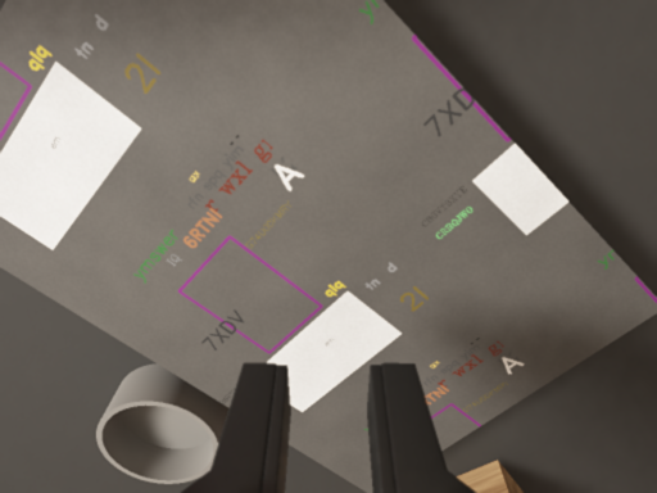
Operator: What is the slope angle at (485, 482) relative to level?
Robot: 90 degrees
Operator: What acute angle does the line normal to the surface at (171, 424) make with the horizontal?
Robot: 90 degrees
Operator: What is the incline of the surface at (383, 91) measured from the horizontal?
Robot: 0 degrees
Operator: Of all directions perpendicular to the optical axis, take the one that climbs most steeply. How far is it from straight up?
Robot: 61 degrees
